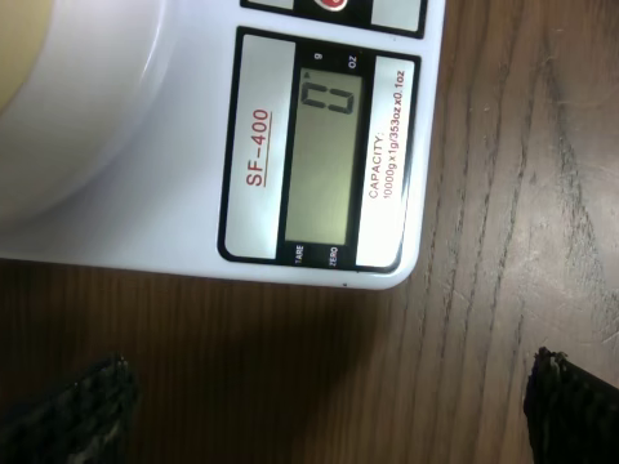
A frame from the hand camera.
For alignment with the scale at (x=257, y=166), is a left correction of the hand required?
yes

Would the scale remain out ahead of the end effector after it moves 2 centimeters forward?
yes

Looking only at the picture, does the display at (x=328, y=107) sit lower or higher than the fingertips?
higher

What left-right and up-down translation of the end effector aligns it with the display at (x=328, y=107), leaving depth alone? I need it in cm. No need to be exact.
left 0 centimeters / up 5 centimeters

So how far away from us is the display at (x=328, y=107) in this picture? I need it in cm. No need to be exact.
13 centimeters

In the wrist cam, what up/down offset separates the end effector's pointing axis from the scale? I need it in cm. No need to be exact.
up 4 centimeters

